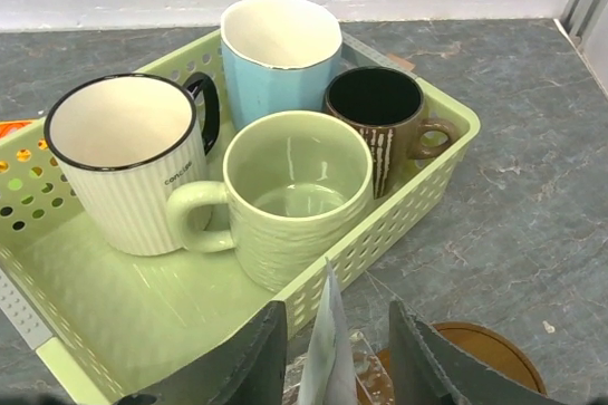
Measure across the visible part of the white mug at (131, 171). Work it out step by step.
Physical span ≈ 12.0 cm
Edges: (130, 74), (133, 253)
Apparent span = √((133 − 130)² + (253 − 74)²) = 179 px
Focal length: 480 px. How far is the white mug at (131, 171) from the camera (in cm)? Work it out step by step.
Distance from the camera = focal length × physical span / apparent span = 480 × 12.0 / 179 = 32.2 cm
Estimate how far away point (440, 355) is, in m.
0.10
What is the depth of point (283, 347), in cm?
13.1
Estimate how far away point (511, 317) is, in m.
0.34
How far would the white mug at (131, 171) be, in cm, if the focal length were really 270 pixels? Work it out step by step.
Distance from the camera = focal length × physical span / apparent span = 270 × 12.0 / 179 = 18.1 cm
